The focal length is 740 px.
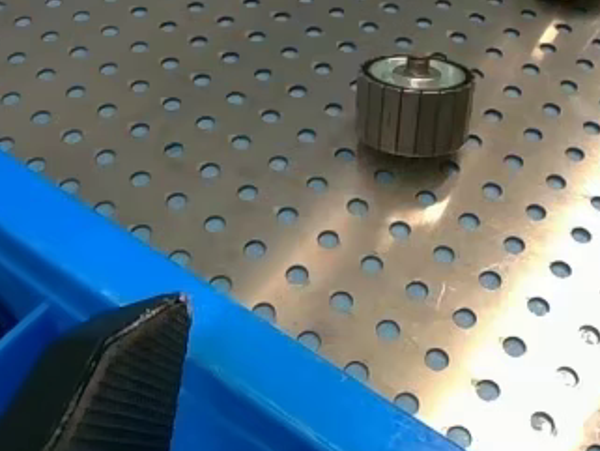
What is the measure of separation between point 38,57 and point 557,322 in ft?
0.701

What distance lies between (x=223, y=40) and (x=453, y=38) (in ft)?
0.307

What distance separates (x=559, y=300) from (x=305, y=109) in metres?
0.113

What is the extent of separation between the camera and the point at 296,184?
24.5 centimetres

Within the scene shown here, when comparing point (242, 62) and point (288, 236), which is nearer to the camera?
point (288, 236)

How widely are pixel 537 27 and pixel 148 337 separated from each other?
25.9 centimetres

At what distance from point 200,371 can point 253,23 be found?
0.206 m

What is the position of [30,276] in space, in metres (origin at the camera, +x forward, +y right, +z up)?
(0.150, -0.053, -0.010)

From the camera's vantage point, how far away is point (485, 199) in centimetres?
23.7

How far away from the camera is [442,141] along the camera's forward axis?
239 mm

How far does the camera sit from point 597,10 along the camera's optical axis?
1.016ft

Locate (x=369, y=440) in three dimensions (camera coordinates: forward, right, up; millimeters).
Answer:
(115, 11, -33)

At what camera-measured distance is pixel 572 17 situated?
1.002ft

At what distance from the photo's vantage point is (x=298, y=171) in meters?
0.249

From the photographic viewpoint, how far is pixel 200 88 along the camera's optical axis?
27.7cm

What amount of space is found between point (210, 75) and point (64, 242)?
0.500ft

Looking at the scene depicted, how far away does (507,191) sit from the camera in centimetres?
23.9

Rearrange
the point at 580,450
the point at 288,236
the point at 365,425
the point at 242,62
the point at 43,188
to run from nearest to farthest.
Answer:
the point at 365,425, the point at 43,188, the point at 580,450, the point at 288,236, the point at 242,62

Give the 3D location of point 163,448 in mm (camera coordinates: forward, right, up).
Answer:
(96, -17, -28)

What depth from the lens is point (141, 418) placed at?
0.088 meters

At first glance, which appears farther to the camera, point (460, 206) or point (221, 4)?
point (221, 4)

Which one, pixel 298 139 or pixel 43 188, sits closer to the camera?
pixel 43 188

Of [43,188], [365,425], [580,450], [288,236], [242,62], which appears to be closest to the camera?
[365,425]
